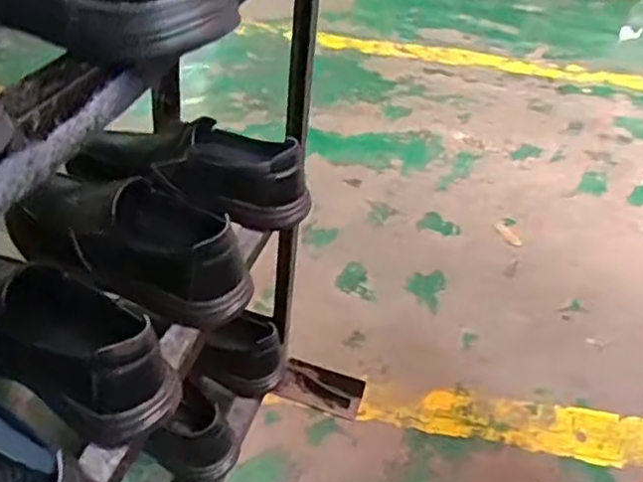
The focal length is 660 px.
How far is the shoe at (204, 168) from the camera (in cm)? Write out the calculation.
Opposite edges: (82, 146), (312, 205)
Physical size across the view ≈ 26.9 cm
Size in pixels = sqrt((312 - 82)^2 + (205 - 146)^2) = 237 px
Depth = focal length * physical size / size in pixels = 660 * 26.9 / 237 = 74.9 cm
